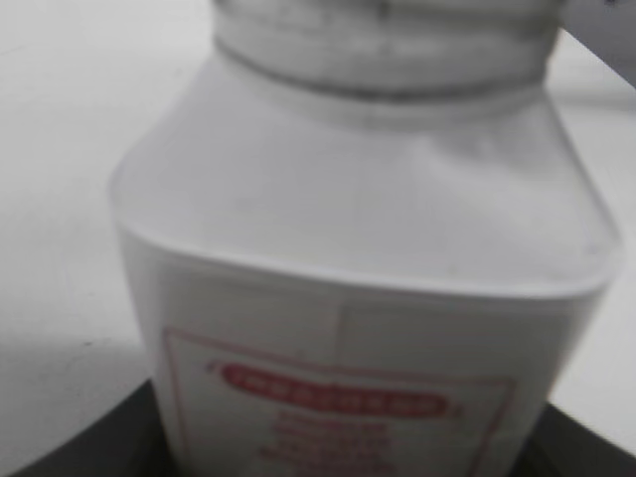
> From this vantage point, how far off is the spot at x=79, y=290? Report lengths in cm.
14.3 cm
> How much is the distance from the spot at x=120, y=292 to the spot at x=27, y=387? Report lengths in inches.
1.4 in
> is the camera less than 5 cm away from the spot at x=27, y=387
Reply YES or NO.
NO
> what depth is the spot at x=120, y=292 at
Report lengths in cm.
14.5 cm
